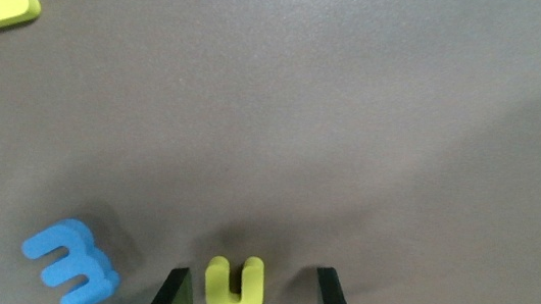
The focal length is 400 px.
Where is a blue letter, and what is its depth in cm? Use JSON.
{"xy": [69, 265], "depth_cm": 15.7}
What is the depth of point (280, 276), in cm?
16.7
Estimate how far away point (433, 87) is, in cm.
15.2
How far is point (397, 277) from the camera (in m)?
0.167
